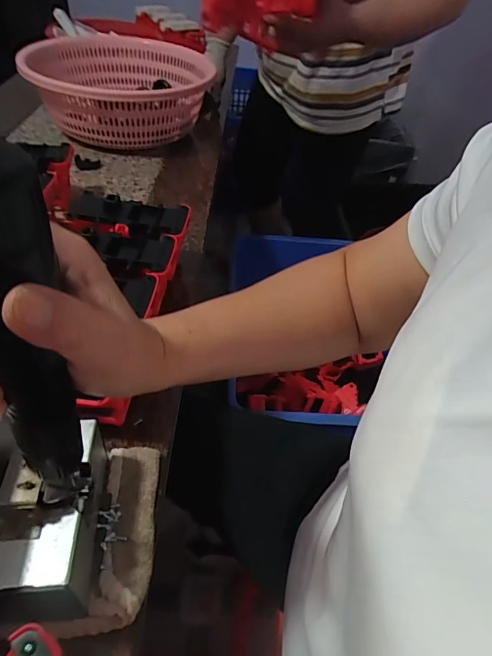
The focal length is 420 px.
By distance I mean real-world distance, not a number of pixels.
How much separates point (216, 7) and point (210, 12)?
2.5 cm

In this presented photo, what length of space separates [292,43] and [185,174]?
300mm

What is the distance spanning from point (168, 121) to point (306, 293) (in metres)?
0.670

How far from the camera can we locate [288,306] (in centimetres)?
30.7

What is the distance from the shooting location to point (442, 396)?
6.66 inches

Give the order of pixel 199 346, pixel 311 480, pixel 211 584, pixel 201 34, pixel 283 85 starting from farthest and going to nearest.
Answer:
pixel 201 34
pixel 283 85
pixel 211 584
pixel 311 480
pixel 199 346

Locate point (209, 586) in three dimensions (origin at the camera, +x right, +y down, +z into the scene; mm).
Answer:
(-77, 544, 884)

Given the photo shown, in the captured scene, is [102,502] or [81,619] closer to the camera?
[81,619]

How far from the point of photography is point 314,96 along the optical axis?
3.068 feet

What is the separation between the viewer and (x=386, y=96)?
966 millimetres

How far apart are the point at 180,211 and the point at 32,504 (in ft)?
1.322

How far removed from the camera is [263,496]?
1.538 feet

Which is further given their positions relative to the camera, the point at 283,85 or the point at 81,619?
the point at 283,85

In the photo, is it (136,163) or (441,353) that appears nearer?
(441,353)

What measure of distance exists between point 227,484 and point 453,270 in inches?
14.12

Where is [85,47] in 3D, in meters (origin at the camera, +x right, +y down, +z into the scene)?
(-0.350, -0.611, 0.914)

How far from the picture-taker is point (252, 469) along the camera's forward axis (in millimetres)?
472

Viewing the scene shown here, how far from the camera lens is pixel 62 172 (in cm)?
65.0

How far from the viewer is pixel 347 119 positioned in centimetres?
97.3

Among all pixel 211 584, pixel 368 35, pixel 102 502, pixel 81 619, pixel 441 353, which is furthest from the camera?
pixel 211 584

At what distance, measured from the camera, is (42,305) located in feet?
0.466

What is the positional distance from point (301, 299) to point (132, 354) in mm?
156

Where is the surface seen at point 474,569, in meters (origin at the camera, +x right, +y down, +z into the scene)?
(0.075, 0.079, 0.137)
